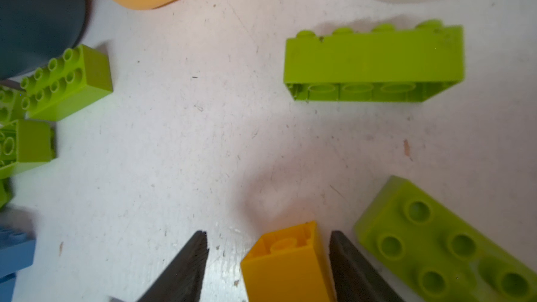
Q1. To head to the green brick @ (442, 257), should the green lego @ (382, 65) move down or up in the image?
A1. Down

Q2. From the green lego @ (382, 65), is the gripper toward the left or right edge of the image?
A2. Left

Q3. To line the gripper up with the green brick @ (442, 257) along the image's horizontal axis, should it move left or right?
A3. Right

